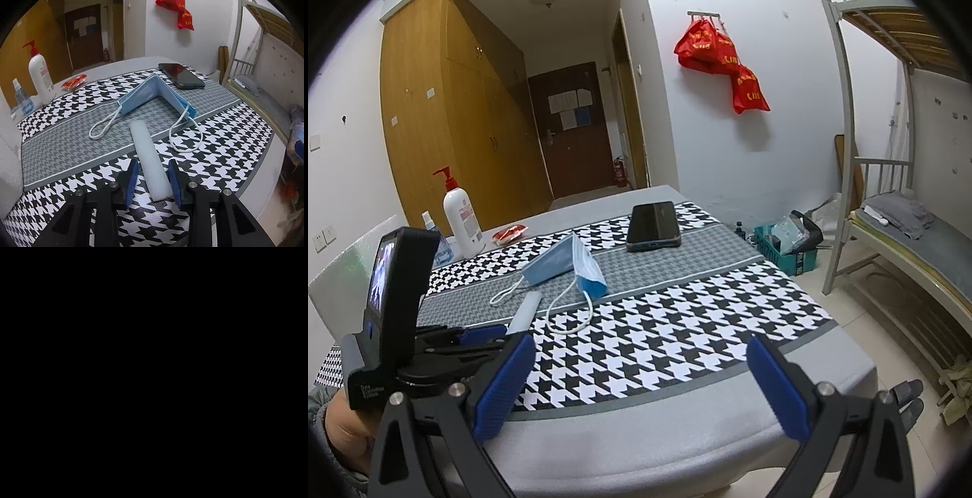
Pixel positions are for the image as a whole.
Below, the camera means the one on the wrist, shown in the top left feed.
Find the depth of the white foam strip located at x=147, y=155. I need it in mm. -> around 128 millimetres
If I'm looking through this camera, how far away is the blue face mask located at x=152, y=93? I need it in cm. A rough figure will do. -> around 20 centimetres
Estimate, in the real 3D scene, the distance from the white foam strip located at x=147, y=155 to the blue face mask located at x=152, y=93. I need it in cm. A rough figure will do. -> around 12 centimetres
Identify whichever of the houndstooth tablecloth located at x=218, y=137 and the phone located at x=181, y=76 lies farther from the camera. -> the phone
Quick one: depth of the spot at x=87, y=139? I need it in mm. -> around 152 millimetres
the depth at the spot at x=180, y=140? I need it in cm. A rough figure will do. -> around 16 centimetres
